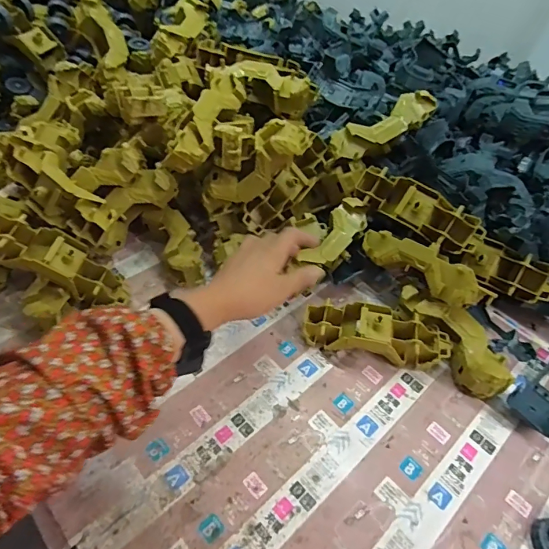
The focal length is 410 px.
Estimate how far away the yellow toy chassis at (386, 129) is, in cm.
58.9
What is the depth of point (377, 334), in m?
0.485
